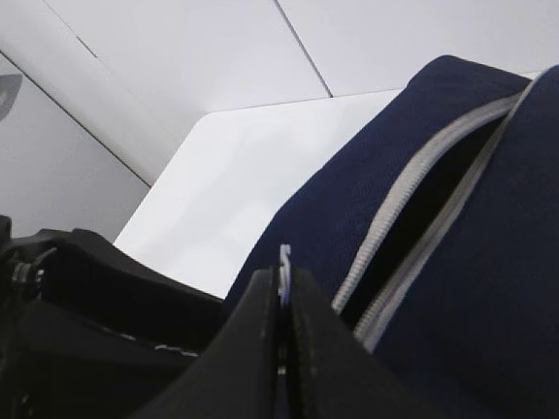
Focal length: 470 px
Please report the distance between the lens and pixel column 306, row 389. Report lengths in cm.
Depth: 7.1 centimeters.
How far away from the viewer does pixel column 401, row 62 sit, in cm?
It's roughly 55.6 centimeters from the lens.
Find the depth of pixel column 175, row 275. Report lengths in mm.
I'd say 600 millimeters.
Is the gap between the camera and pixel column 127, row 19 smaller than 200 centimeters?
Yes.
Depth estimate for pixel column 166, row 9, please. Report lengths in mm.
Close to 649 millimeters.
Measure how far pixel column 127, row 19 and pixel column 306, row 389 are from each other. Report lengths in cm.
74.0 centimeters
